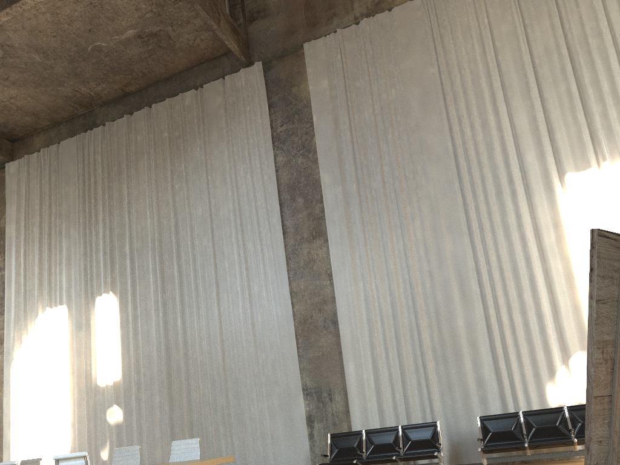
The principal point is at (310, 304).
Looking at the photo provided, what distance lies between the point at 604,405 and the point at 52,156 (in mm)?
14400

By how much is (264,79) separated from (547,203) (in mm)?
6338

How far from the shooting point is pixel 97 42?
36.8ft

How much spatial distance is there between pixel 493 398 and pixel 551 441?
1.65m

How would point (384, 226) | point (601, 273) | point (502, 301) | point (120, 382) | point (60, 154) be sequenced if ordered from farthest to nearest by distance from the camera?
point (60, 154), point (120, 382), point (384, 226), point (502, 301), point (601, 273)

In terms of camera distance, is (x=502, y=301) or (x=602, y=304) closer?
(x=602, y=304)

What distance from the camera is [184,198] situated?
1162 centimetres

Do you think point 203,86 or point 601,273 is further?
point 203,86

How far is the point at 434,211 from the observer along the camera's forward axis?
30.8 ft

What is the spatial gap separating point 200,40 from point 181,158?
2.54 meters

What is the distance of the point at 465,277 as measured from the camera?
29.6ft

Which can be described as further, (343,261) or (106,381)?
(106,381)

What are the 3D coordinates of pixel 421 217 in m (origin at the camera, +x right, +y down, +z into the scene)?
(1.99, -1.55, 9.48)

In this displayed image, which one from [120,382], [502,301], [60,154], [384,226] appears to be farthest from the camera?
[60,154]

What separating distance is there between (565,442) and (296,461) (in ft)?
15.3

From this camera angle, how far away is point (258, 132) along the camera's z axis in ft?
36.6

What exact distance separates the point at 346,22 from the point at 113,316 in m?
7.99

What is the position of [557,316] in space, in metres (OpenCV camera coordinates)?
(3.89, 0.19, 8.37)

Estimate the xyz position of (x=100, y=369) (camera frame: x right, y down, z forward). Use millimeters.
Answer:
(-4621, 1440, 11753)

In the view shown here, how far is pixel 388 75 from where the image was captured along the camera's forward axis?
1020cm

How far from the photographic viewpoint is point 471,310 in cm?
890

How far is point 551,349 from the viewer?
8.30 meters

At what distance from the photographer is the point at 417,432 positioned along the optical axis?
26.9 ft
